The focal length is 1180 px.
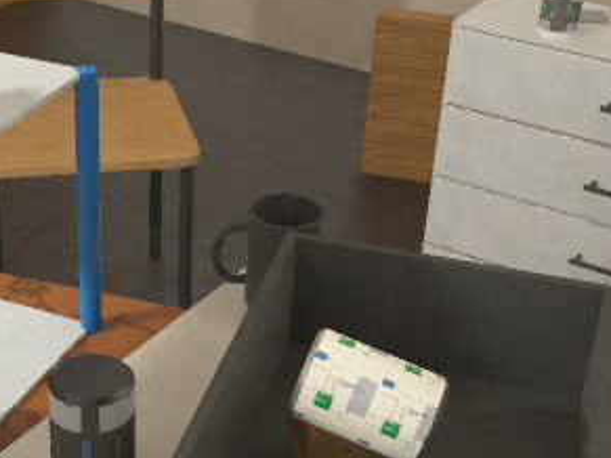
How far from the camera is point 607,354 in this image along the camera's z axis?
38.17 inches

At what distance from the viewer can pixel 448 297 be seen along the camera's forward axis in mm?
1096

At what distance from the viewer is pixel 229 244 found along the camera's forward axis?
2.921 m

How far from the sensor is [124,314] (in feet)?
3.900

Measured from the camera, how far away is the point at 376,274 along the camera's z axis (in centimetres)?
110.1

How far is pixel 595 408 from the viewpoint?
97.0 cm

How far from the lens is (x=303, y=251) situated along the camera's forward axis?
1108 millimetres

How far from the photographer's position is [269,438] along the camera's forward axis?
1027 millimetres

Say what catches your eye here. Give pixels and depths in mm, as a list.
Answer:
- can [368,398]: 904 mm
